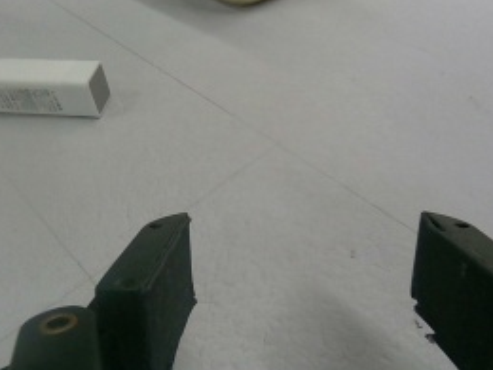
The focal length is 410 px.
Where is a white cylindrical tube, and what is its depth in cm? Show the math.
Position in the image: (23, 86)
Opposite edges: (1, 111), (3, 60)
Apparent size = √((3 − 1)² + (111 − 60)²) = 51 px
Real size ≈ 2.3 cm
Distance = focal length × real size ÷ apparent size = 410 × 2.3 ÷ 51 = 18.5 cm
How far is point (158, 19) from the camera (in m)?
0.250
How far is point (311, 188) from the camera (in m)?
0.163
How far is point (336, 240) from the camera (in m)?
0.148
